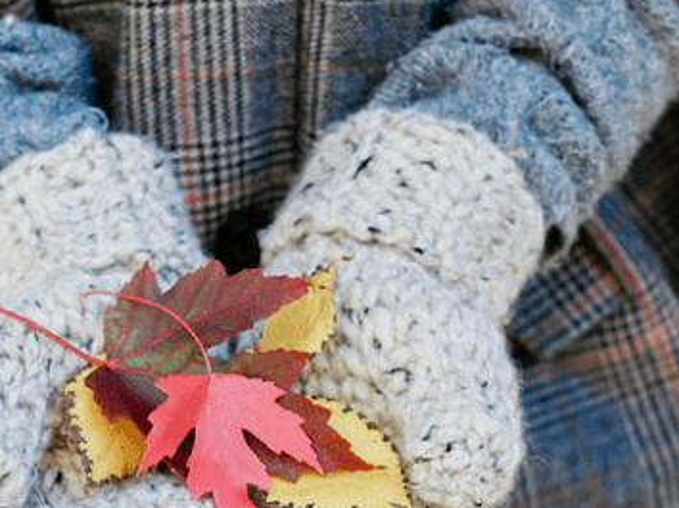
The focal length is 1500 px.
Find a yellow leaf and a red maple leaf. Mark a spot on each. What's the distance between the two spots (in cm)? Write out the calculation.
Yellow leaf: pixel (350, 484), depth ~ 61.5 cm
Red maple leaf: pixel (179, 330), depth ~ 63.5 cm
Gap in the image plane ~ 9.5 cm
Depth gap = 63.5 - 61.5 = 2.0 cm
Total distance = sqrt(gap in the image plane**2 + depth gap**2) = sqrt(9.5**2 + 2.0**2) = 9.7 cm
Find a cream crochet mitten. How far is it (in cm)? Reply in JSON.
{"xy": [407, 386], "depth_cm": 61.6}
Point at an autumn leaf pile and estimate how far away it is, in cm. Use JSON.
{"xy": [225, 397], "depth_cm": 62.3}
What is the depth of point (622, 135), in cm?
71.8
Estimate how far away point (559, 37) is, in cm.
68.7
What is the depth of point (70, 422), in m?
0.607
